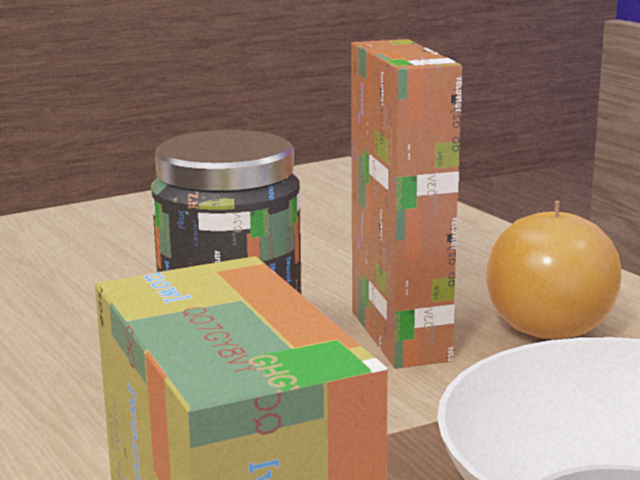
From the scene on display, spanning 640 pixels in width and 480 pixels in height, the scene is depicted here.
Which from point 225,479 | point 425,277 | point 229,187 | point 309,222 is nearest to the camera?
point 225,479

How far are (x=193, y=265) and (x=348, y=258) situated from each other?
0.982 feet

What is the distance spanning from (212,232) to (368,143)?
15.8cm

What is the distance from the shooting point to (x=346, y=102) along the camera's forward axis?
375.4cm

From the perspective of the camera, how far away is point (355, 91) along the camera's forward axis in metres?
0.69

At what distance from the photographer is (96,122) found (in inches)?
133.77

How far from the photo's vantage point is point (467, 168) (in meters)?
4.05

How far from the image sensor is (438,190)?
640mm

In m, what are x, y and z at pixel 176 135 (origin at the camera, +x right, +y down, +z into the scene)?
(-0.448, -0.326, 3.523)

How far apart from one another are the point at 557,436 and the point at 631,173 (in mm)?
758

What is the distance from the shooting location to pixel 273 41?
357.3 cm

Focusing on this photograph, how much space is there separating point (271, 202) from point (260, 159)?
0.02 m

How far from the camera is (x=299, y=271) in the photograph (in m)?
0.59

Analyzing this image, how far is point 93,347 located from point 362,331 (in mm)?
170

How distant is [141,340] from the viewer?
1.023 feet

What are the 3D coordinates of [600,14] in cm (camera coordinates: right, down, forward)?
(102.0, -82.0, 410.9)

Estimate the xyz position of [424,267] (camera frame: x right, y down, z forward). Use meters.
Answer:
(0.060, 0.016, 0.653)

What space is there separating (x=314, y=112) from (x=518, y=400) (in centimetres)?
317.8

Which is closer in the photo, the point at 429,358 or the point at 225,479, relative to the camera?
the point at 225,479

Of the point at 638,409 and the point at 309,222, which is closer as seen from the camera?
the point at 638,409

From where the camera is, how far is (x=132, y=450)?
1.113 ft

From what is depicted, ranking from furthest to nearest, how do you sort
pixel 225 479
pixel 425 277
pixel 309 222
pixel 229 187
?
pixel 309 222
pixel 425 277
pixel 229 187
pixel 225 479

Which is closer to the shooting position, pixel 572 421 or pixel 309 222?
pixel 572 421
